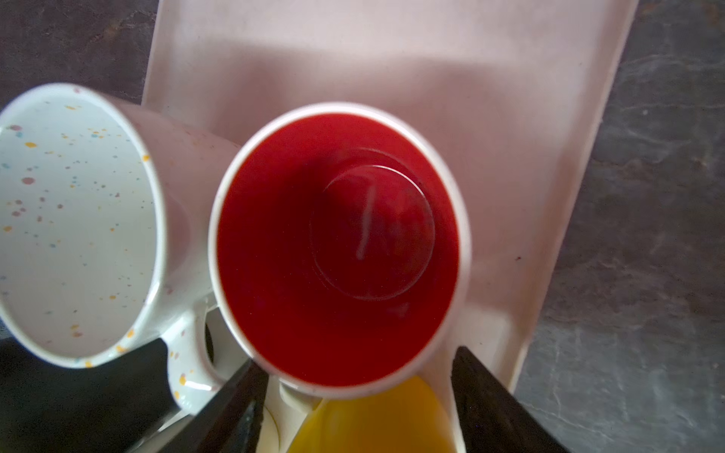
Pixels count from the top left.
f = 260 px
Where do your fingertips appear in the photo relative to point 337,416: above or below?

above

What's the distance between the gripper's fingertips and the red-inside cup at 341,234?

7.0 centimetres

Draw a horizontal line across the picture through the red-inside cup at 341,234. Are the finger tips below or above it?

below

